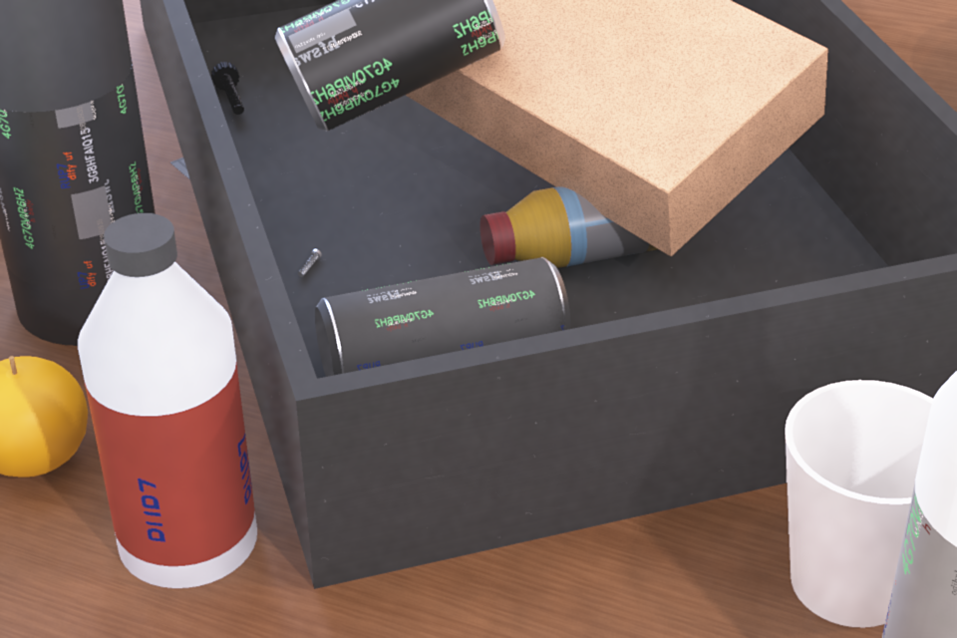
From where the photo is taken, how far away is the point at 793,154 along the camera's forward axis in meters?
1.106

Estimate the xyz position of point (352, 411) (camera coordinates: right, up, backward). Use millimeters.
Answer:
(-56, -41, -745)

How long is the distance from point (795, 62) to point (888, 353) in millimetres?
216

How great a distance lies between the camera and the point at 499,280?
2.982ft

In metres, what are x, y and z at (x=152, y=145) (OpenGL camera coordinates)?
(-0.221, 0.118, -1.126)

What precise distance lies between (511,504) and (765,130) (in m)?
0.290

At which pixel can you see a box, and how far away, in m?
(639, 103), 0.957 m

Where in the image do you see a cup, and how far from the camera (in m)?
(839, 522), 0.736 m

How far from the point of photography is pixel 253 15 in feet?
4.154

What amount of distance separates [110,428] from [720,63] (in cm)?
42.5

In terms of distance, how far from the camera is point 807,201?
3.482 ft

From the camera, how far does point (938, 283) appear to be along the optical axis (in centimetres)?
80.7

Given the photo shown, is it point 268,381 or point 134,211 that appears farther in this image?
point 134,211

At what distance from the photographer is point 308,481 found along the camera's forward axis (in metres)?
0.763

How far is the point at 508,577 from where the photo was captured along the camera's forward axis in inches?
31.92

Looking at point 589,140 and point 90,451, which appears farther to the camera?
point 589,140

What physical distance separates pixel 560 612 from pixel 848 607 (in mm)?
134

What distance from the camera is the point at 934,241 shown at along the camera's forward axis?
94.7 cm

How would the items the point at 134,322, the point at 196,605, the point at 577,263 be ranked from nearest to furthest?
1. the point at 134,322
2. the point at 196,605
3. the point at 577,263
